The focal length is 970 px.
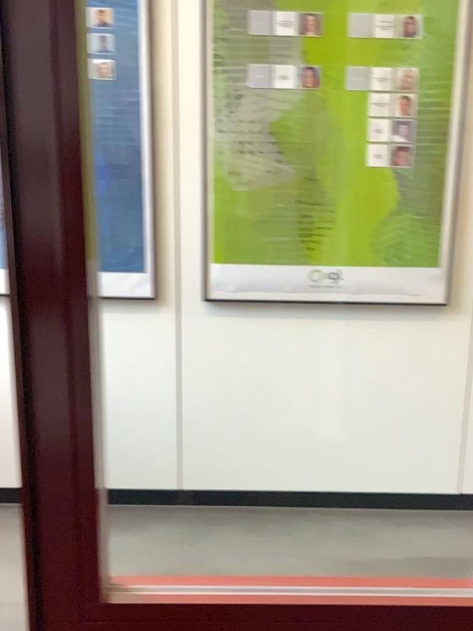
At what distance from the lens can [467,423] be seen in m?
3.76

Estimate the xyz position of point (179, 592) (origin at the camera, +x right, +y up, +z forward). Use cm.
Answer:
(-6, -28, 99)

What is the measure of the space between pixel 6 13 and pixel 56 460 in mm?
404

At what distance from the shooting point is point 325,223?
140 inches

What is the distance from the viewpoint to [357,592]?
0.97 meters

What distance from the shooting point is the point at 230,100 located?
3.46 metres

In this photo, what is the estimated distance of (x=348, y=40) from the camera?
3.41 metres

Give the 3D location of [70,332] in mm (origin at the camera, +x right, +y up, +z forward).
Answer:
(-153, -17, 911)

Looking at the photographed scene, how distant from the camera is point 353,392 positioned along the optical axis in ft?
12.3

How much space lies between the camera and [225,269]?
140 inches

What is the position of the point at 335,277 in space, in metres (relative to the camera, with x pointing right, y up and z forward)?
(0.36, 0.14, 3.61)

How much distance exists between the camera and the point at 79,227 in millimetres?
896

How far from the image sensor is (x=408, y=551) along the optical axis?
3581mm

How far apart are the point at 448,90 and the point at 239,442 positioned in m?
1.50

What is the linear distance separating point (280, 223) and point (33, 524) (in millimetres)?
2696
